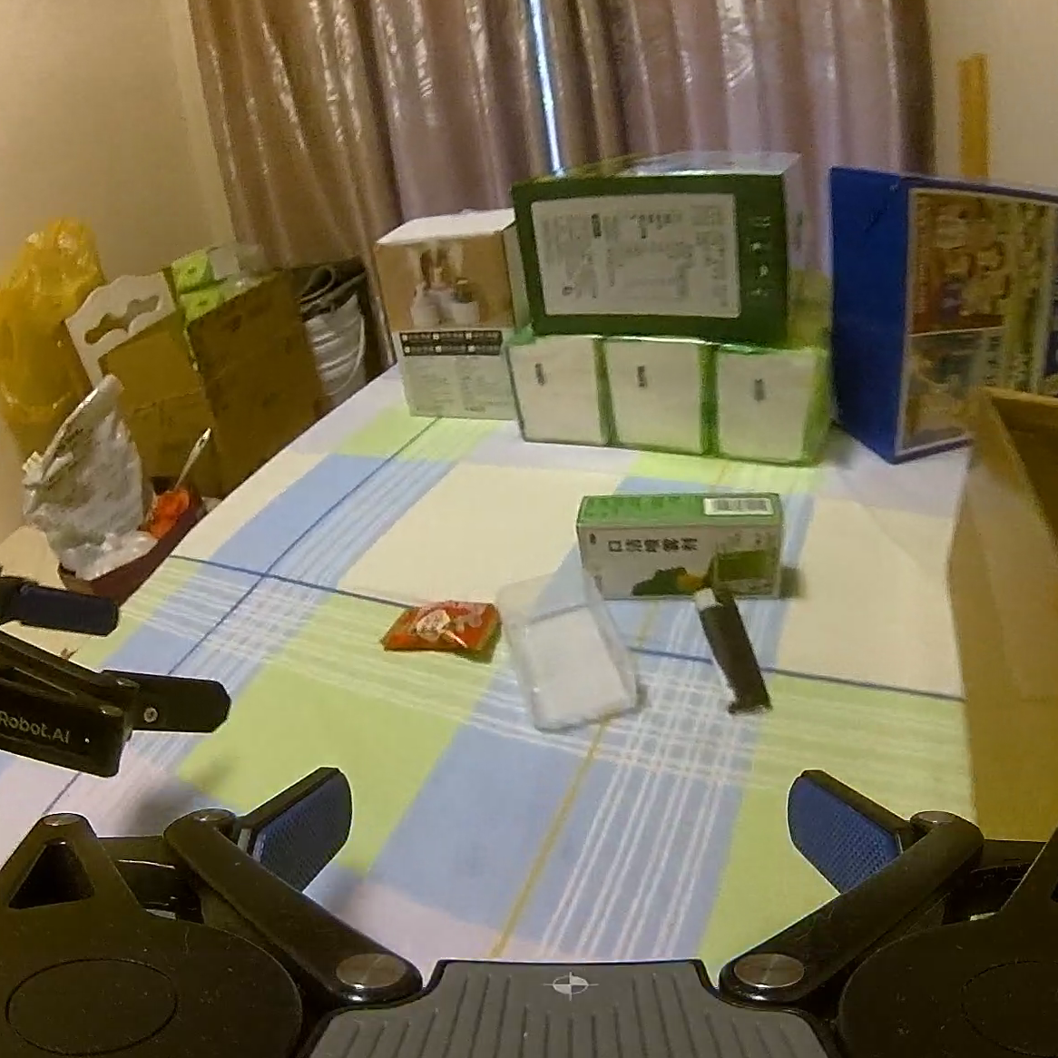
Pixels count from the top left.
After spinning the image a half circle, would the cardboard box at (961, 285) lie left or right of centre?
left
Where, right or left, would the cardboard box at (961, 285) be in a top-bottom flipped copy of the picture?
right
